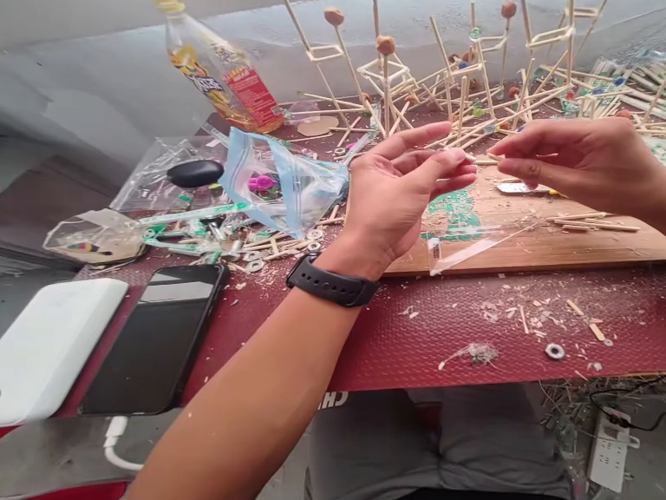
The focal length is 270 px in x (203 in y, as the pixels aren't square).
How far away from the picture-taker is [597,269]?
7.70 inches

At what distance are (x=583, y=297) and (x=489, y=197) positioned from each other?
16.0cm

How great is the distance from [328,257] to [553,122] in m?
0.20

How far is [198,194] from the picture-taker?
46.0 centimetres

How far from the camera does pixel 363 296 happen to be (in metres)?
0.20

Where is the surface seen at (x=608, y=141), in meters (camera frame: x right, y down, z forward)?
(0.168, -0.091, 0.124)

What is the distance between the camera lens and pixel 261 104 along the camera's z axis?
1.509 feet

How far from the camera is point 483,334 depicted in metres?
0.21

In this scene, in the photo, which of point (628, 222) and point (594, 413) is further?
point (594, 413)

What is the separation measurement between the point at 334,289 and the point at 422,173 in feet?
0.40

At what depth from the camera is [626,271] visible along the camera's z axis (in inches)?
7.26

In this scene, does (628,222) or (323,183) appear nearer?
(628,222)

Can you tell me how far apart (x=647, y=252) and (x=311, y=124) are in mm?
521

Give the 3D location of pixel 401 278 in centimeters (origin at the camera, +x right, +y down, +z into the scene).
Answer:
(6.8, 3.8, 26.6)

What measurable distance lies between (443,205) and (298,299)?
189 mm

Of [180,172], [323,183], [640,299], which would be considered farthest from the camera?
[180,172]

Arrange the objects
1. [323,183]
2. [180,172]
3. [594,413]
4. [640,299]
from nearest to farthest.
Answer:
1. [640,299]
2. [323,183]
3. [180,172]
4. [594,413]

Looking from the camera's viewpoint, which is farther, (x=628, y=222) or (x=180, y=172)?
(x=180, y=172)

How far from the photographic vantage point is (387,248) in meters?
0.20

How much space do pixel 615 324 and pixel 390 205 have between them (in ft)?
0.74

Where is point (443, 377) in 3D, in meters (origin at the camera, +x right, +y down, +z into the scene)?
(0.085, 0.133, 0.205)

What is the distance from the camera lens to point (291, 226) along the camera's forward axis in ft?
1.06

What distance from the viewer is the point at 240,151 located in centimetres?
35.1
